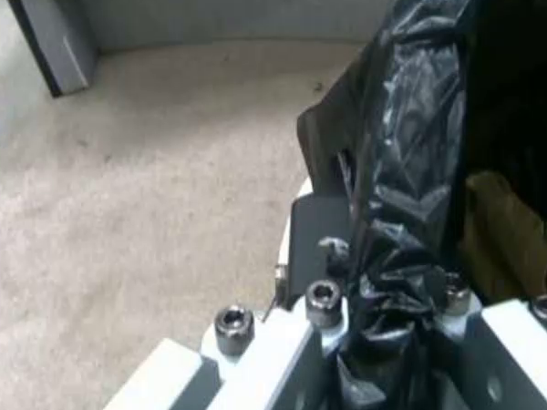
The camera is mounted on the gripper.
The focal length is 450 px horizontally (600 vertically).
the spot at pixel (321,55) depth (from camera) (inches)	31
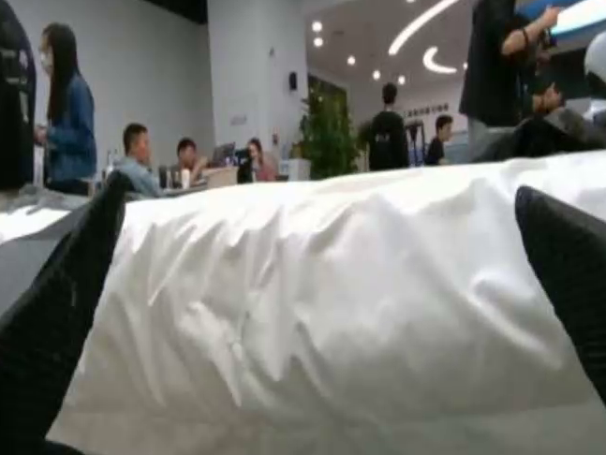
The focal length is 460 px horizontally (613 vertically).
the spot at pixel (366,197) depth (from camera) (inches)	15
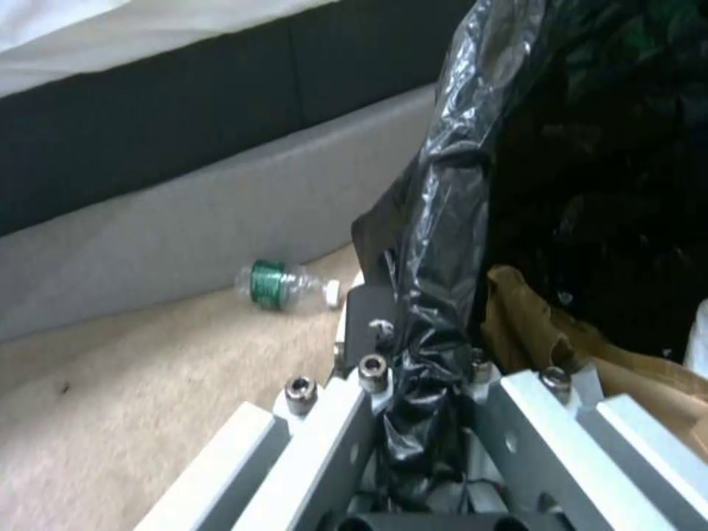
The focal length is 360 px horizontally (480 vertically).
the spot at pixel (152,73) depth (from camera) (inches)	19
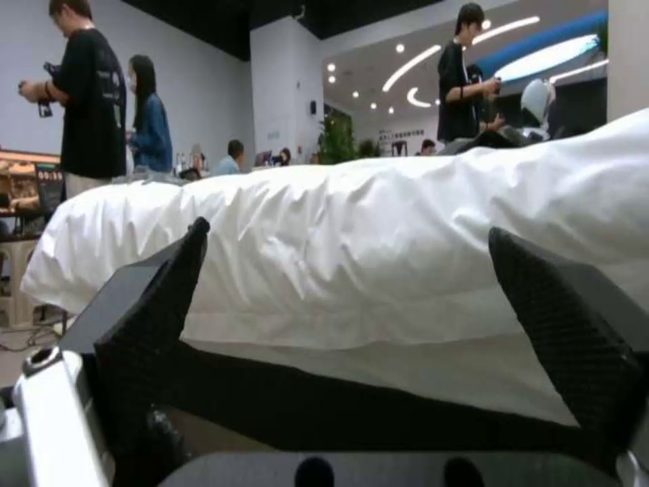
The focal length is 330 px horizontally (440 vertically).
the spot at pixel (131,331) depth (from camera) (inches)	3
